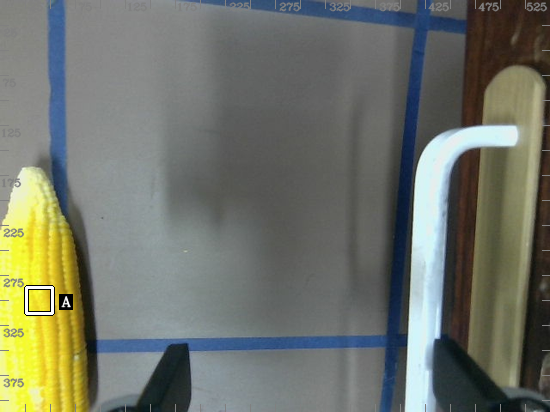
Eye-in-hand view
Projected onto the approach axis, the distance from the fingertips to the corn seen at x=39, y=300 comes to 7 cm.
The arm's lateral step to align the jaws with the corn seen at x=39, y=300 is 15 cm left.
